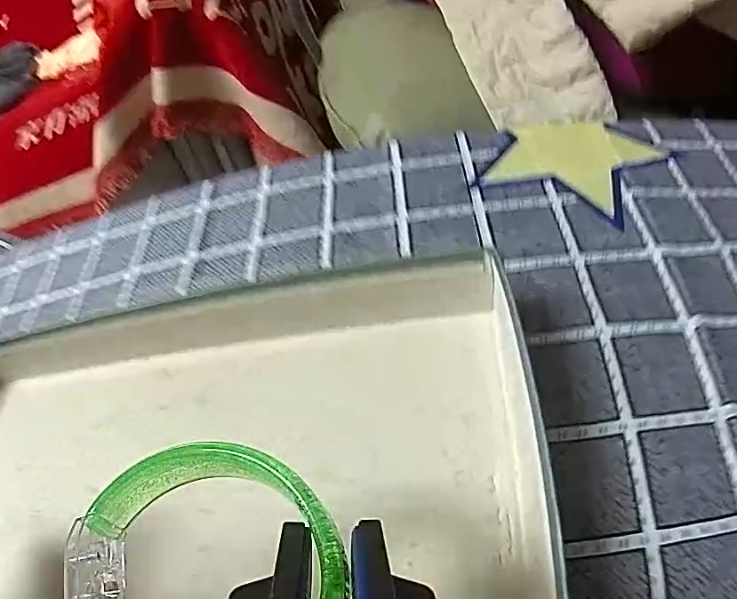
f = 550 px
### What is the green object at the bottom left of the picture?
A glittery green band with a clear end

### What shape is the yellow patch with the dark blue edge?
It is shaped like a pointed star.

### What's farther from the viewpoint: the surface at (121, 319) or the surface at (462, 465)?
I'd go with the surface at (121, 319).

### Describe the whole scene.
A shallow cream box lies on grey fabric with a white grid pattern, and a curved green item is inside it next to a gripper's two black jaws. Behind it are red and cream cloth with a fringe, a pale green rounded item and some cream quilted material.

